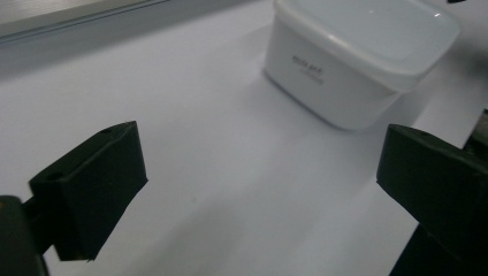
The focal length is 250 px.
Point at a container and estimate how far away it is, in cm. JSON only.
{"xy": [356, 56], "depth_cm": 15.8}
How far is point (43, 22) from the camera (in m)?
0.201
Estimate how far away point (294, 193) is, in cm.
15.9
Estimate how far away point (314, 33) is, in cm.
16.7
